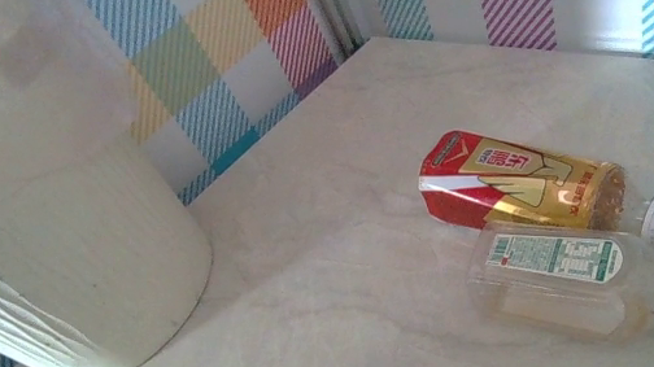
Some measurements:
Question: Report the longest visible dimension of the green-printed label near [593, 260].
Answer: around 7.6 centimeters

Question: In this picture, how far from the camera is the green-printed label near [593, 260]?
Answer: around 29.8 centimeters

